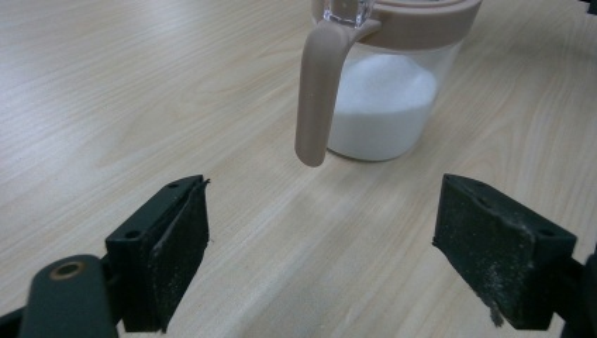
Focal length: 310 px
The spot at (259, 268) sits 14.8 centimetres from the camera.
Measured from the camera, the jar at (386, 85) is 15.3 centimetres away.
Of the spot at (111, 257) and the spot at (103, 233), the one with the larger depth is the spot at (103, 233).
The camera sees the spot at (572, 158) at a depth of 20.0 centimetres.
